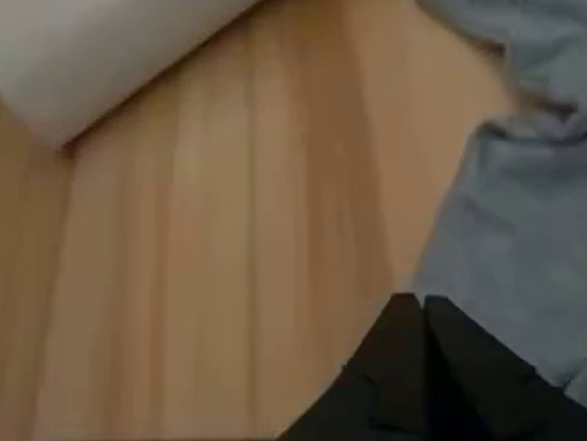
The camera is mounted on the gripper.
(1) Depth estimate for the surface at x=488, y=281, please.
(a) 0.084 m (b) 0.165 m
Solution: b
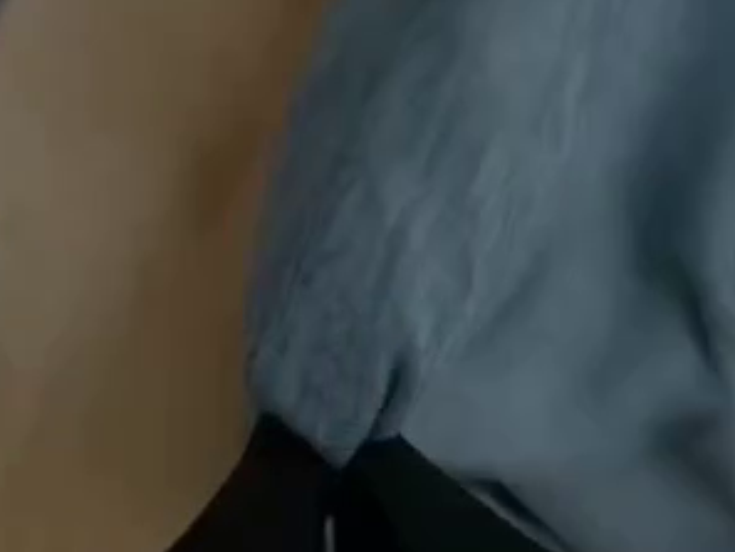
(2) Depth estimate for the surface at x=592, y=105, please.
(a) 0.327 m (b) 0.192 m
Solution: b
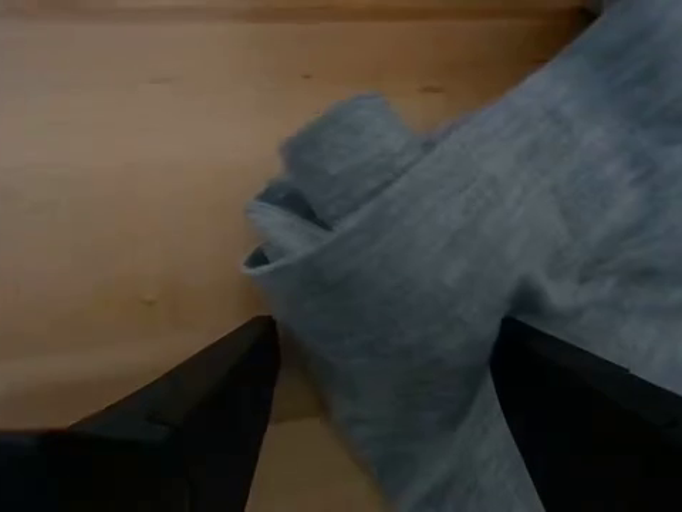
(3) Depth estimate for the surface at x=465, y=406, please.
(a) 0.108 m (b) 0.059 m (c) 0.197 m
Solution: a
